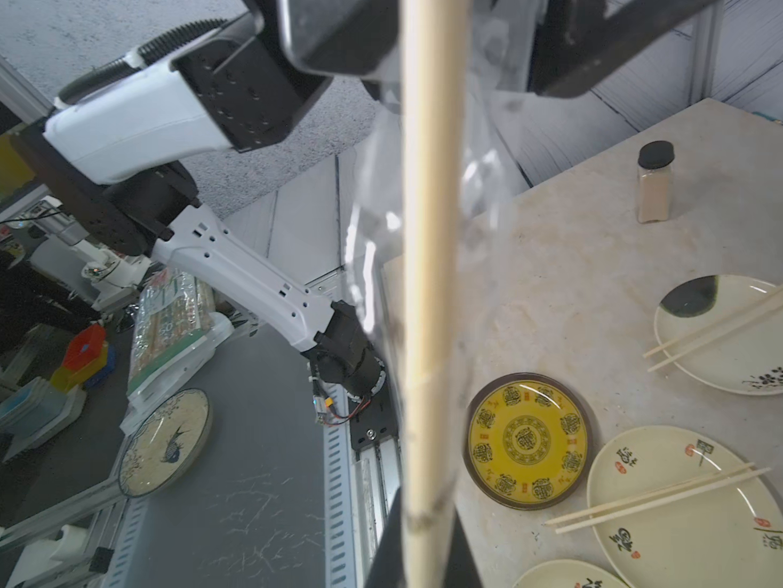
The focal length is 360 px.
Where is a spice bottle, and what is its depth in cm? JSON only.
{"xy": [657, 153], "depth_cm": 48.8}
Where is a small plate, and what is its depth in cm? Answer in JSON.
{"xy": [770, 357], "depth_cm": 38.2}
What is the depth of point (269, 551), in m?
0.457
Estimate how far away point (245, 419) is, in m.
0.609
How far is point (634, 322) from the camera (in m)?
0.465
